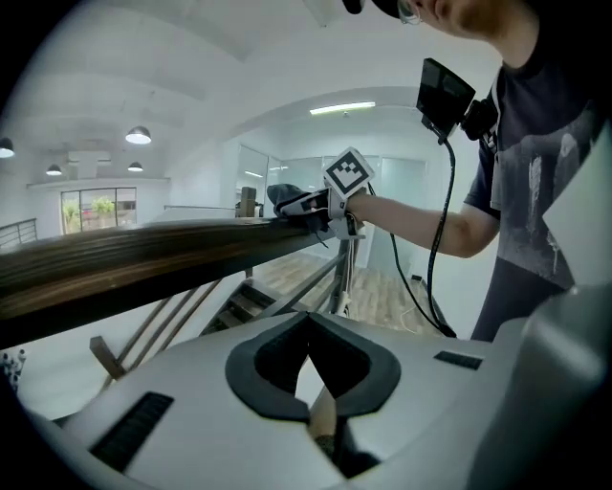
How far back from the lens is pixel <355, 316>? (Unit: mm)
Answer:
roughly 1417 mm
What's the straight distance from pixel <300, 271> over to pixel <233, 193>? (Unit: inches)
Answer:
roughly 78.4 in
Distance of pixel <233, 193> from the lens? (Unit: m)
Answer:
roughly 2.587 m
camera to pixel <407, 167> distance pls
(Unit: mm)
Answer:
roughly 2170 mm
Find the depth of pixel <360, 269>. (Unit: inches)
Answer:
roughly 108.3 in
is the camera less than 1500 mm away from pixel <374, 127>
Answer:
no
